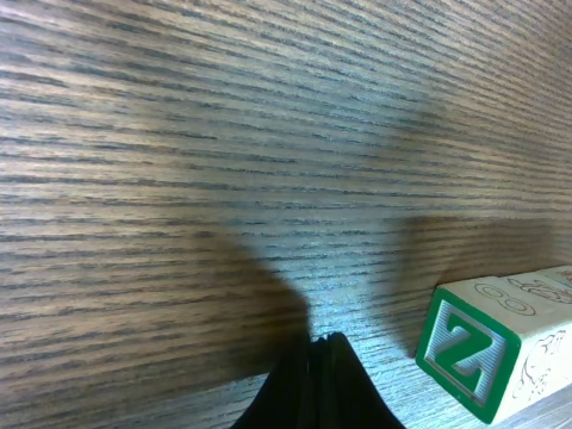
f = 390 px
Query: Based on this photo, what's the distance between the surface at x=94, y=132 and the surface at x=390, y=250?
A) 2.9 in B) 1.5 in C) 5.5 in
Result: A
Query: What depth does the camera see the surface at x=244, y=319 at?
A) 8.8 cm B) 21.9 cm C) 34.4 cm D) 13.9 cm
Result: A
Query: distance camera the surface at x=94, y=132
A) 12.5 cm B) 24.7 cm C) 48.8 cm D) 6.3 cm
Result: D
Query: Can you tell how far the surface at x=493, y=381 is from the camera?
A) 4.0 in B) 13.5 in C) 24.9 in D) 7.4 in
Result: A
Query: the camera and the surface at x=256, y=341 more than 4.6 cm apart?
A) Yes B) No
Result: A
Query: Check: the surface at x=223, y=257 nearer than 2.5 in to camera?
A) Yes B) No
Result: B
